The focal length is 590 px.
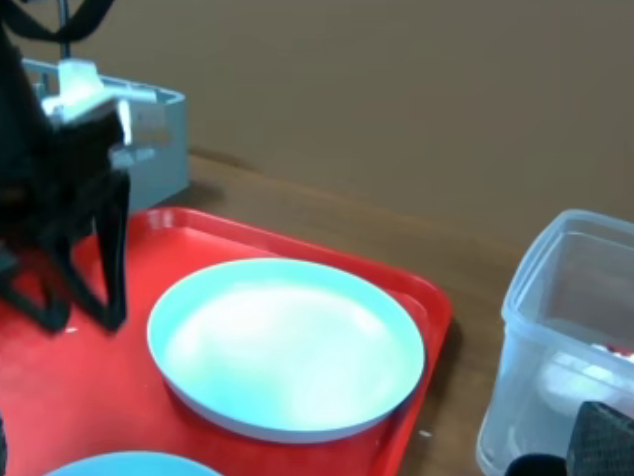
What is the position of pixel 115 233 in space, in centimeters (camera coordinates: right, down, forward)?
(-9.8, -0.2, 28.2)

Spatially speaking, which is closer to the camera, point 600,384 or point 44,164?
point 44,164

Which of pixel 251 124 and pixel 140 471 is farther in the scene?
pixel 251 124

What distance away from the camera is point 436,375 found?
414 millimetres

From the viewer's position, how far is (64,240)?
241 millimetres

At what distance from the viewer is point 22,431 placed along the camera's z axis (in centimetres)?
32.1

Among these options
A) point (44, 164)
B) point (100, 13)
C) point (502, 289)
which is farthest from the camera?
point (502, 289)

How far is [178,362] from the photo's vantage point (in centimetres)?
38.1

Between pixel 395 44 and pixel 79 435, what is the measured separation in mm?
453

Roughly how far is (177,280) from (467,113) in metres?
0.324

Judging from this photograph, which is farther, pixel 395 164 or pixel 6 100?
pixel 395 164

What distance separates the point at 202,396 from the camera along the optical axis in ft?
1.172

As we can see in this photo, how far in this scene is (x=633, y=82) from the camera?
1.690ft

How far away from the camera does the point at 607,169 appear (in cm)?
55.1

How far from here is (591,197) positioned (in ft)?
1.860

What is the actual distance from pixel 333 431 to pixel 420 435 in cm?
6.2

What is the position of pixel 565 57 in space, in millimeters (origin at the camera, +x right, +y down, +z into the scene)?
(221, -161, 528)

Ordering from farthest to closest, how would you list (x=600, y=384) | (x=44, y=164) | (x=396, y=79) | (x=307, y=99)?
1. (x=307, y=99)
2. (x=396, y=79)
3. (x=600, y=384)
4. (x=44, y=164)

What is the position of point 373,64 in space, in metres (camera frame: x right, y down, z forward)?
(0.058, -0.179, 0.604)

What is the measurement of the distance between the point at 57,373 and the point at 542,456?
28.1cm

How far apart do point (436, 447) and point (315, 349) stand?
10.3 cm

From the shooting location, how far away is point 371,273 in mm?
503

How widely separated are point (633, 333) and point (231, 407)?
29.0cm
